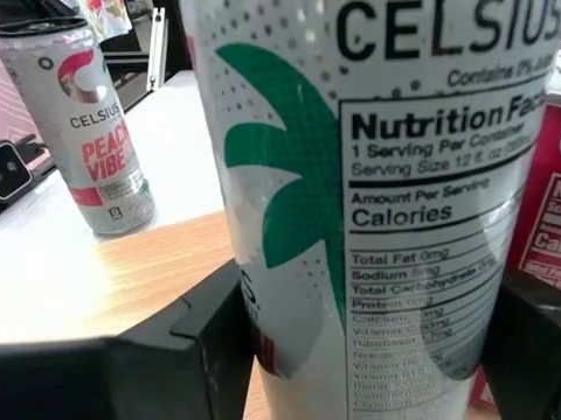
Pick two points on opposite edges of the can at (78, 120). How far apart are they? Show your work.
Actual span ≈ 5.7 cm
Endpoints: (42, 139), (119, 101)
Span in pixels = sqrt((119 - 42)^2 + (139 - 101)^2) = 86 px
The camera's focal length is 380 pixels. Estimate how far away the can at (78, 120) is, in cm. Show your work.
Depth = focal length * actual span / span in pixels = 380 * 5.7 / 86 = 25.2 cm
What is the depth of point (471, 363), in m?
0.080
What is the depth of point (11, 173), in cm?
35.7
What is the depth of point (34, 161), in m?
0.409
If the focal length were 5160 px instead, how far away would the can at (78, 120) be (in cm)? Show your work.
Depth = focal length * actual span / span in pixels = 5160 * 5.7 / 86 = 342.0 cm
